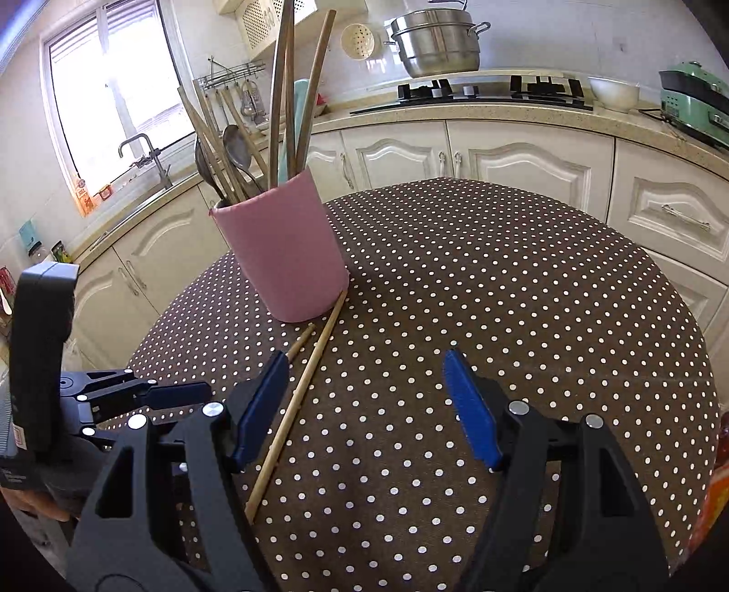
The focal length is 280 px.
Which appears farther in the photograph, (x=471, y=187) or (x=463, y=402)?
(x=471, y=187)

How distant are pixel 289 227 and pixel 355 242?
4.80 inches

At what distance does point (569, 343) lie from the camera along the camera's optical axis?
138 mm

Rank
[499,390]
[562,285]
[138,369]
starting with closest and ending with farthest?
[499,390], [562,285], [138,369]

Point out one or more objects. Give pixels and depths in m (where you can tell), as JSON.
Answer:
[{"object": "round table", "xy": [546, 283], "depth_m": 0.180}, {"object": "white bowl", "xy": [612, 93]}, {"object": "pink cup", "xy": [286, 246], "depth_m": 0.182}, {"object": "steel pot", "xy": [437, 41]}, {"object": "longer chopstick", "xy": [300, 391], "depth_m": 0.162}]

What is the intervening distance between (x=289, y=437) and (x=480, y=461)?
0.106 meters

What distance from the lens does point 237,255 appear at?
0.193 m

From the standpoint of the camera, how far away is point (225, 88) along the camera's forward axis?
1201 millimetres

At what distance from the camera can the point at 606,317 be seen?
0.455ft

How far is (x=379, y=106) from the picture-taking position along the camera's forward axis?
0.754 metres

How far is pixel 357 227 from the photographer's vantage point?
0.318 m

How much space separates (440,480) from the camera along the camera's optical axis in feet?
0.346

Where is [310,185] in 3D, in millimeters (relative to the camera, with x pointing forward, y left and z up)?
(182, 38, 65)

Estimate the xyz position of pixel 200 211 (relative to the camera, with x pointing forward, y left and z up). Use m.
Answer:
(0.936, 0.647, 0.270)

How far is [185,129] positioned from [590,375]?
1.913m

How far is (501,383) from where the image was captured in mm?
136

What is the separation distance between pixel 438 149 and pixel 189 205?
35.45 inches

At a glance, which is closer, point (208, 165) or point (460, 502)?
point (460, 502)
